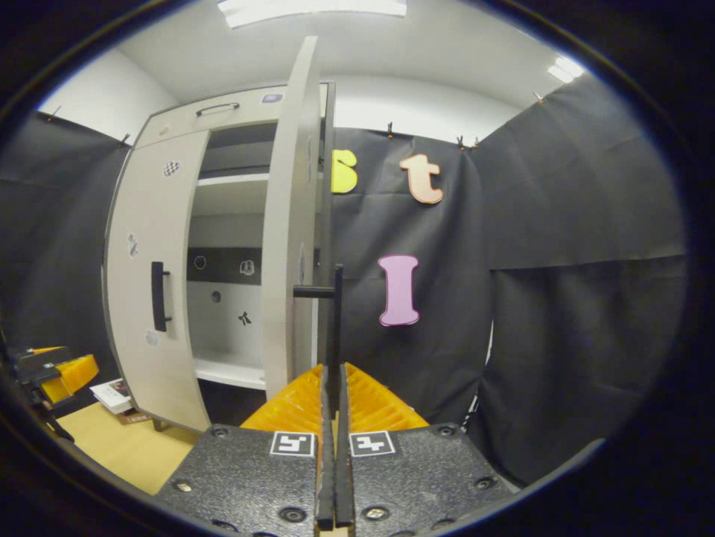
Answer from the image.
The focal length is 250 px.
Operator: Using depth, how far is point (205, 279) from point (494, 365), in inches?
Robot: 48.9 in
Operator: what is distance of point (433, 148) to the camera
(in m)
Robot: 0.932 m
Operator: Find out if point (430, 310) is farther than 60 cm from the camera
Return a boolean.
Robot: True
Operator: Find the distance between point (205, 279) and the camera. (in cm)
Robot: 53.9 cm
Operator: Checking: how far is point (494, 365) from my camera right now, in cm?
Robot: 92.6 cm
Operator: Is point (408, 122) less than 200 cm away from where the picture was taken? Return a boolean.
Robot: True
